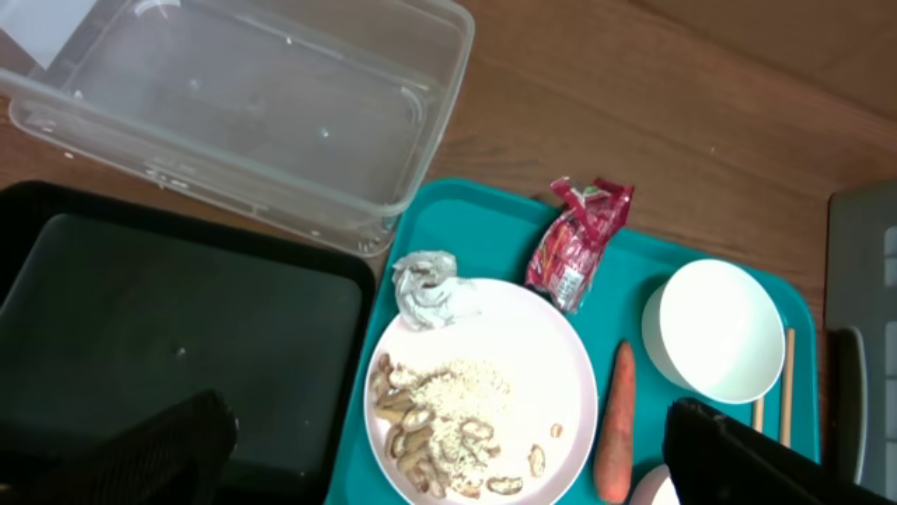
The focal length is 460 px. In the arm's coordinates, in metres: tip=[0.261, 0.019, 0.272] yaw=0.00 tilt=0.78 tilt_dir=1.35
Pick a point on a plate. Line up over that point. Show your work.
Plate: at (519, 337)
Where the gripper would land: (374, 400)
Error right in the image ≈ 0.118 m
Error up in the image ≈ 0.051 m
Image right, in the arm's axes = (cos(yaw), sin(yaw)) = (cos(0.00), sin(0.00)) = (1.000, 0.000)
Image up, in the arm's axes = (-sin(yaw), cos(yaw)) = (0.000, 1.000)
Move = error right × image right + error up × image up = 0.118 × (1.000, 0.000) + 0.051 × (0.000, 1.000) = (0.118, 0.051) m
New position = tip + move = (0.261, 0.019) + (0.118, 0.051) = (0.379, 0.070) m
Distance to move = √(0.118² + 0.051²) = 0.129 m
Lined up already (within 0.02 m)? 0.129 ≥ 0.02, so no
